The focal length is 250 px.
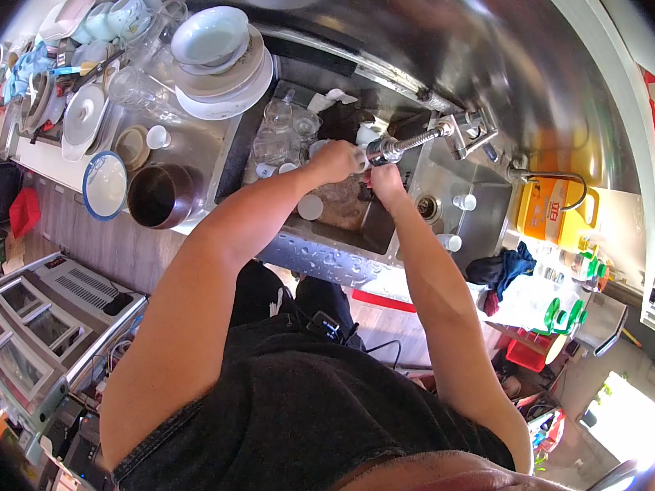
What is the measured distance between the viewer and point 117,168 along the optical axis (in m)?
0.409

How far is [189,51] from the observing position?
25.0 centimetres

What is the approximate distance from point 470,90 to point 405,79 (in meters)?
0.168

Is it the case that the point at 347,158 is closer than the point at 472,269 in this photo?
Yes

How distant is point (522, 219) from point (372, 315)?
119.8cm

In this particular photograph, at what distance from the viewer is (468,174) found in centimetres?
78.8

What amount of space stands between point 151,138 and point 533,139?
1.077m

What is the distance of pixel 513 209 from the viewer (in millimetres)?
646

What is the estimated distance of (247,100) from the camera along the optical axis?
438mm

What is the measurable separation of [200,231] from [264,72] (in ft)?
1.231

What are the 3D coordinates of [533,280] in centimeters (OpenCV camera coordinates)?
(79.7, 14.2, 73.1)

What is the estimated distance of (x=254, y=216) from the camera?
1.054 ft

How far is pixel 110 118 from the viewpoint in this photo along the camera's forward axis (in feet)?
1.276

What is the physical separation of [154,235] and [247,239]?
127.5 cm

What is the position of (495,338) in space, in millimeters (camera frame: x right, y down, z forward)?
(1895, 1062, 2265)

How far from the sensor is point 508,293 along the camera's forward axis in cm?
70.7

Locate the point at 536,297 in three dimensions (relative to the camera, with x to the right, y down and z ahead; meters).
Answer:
(0.805, 0.206, 0.710)

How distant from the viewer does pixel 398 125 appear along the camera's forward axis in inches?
27.08

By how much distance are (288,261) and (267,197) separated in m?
0.228
